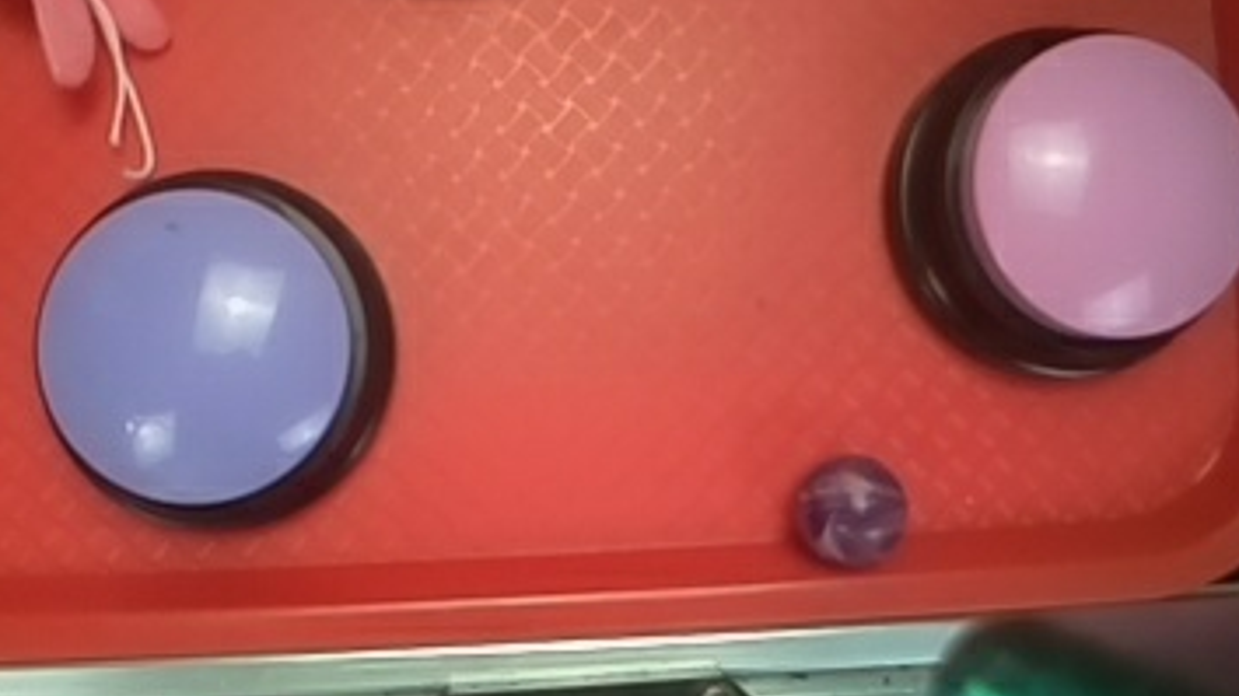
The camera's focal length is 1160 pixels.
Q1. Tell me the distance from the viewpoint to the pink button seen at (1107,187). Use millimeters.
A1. 261 millimeters

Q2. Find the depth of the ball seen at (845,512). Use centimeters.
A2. 27.1 centimeters

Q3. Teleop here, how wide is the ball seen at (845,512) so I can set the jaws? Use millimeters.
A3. 27 millimeters

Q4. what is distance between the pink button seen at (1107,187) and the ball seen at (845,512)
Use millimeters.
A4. 96 millimeters

